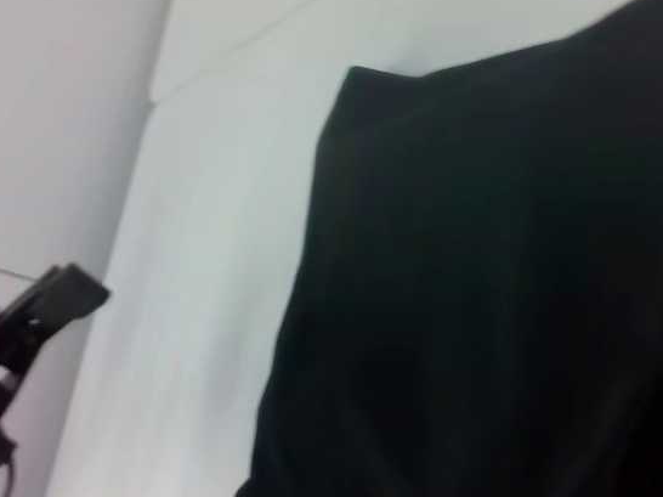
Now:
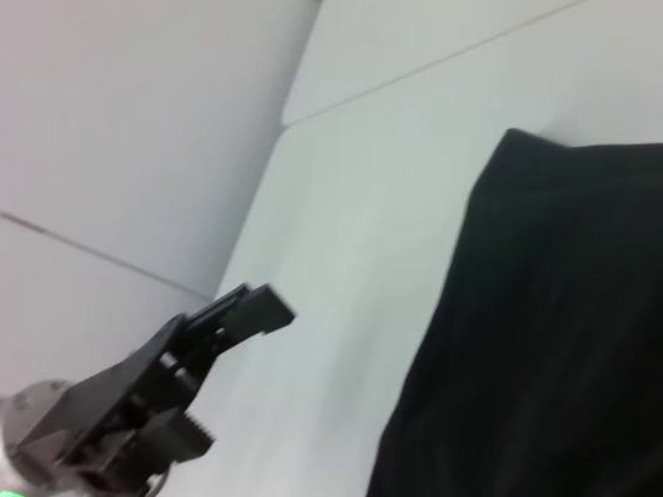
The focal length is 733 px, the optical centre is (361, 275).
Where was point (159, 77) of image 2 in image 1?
[4, 65]
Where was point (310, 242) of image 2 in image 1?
[181, 219]
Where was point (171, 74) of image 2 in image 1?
[18, 61]
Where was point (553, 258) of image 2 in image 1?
[401, 193]
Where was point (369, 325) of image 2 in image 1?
[240, 294]
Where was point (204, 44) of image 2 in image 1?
[51, 25]
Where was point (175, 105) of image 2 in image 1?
[27, 93]
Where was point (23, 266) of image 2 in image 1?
out of view
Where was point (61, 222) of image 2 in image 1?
out of view
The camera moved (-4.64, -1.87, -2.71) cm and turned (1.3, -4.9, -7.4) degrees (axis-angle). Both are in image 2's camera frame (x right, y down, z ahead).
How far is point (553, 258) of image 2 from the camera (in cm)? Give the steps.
Same point in image 1: (401, 193)
Lens distortion: small
Without the rotation = (401, 193) rotated by (-1.3, 4.9, 7.4) degrees = (473, 219)
Disparity in x = 473 - 553 = -80 px
Pixels from centre = 473 - 361 = 112 px
Depth = (focal length * move right - pixels from centre * move ahead) / disparity = (733 * (-4.64) - 112 * (-2.71)) / (-80) = (-3401.12 - (-303.52)) / (-80) = -3097.6 / (-80) = 38.7 cm
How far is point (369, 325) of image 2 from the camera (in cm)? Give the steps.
Same point in image 1: (240, 294)
Lens distortion: small
Without the rotation = (240, 294) rotated by (-1.3, 4.9, 7.4) degrees = (301, 299)
Disparity in x = 301 - 369 = -68 px
Pixels from centre = 301 - 361 = -60 px
Depth = (focal length * move right - pixels from centre * move ahead) / disparity = (733 * (-4.64) - (-60) * (-2.71)) / (-68) = (-3401.12 - 162.6) / (-68) = -3563.72 / (-68) = 52.4 cm
